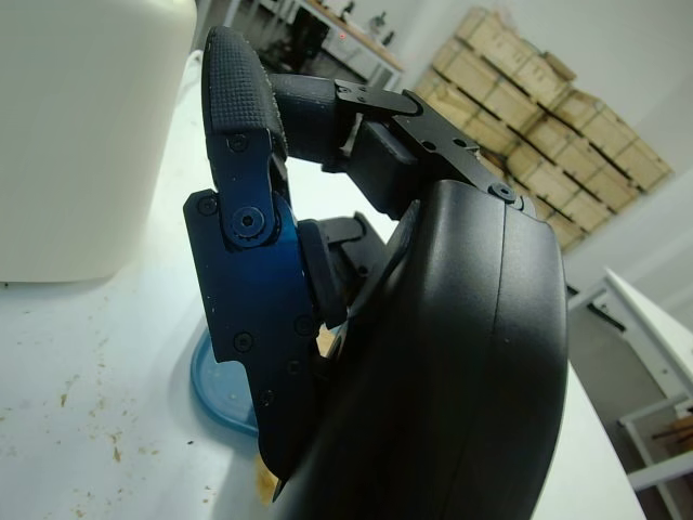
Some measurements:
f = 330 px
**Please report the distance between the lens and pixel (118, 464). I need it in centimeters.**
roughly 15.6 cm

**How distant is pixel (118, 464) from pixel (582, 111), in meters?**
roughly 3.271 m

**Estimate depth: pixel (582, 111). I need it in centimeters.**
roughly 246.2 cm

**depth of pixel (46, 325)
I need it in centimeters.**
roughly 17.9 cm

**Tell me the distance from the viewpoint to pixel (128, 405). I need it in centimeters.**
roughly 17.4 cm

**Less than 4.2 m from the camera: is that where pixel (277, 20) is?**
yes

